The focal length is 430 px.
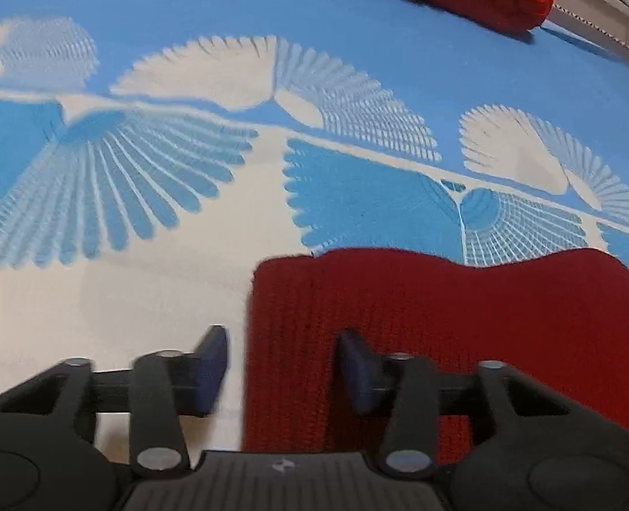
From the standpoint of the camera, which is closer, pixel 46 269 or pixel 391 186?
pixel 46 269

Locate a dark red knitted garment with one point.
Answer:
(497, 336)

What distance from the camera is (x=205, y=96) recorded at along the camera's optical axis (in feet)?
1.017

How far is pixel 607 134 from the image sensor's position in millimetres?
480

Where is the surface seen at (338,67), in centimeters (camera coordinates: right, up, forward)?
(2.5, 18.3, 38.5)

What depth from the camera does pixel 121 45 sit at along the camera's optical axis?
337 millimetres

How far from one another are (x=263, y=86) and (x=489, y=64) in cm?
35.0

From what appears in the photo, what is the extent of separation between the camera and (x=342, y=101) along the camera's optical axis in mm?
348

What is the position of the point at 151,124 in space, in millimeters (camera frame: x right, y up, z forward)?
(-116, 93, 277)

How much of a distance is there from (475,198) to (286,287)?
0.198m

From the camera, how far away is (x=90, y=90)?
28.8cm

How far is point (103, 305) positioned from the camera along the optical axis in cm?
19.4

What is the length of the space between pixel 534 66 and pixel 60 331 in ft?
2.264

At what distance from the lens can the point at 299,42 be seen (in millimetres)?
401

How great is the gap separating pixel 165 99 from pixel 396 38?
12.35 inches

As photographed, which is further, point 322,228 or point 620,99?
point 620,99

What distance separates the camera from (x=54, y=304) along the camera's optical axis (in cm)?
18.6

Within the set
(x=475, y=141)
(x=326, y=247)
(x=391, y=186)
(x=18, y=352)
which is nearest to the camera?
(x=18, y=352)
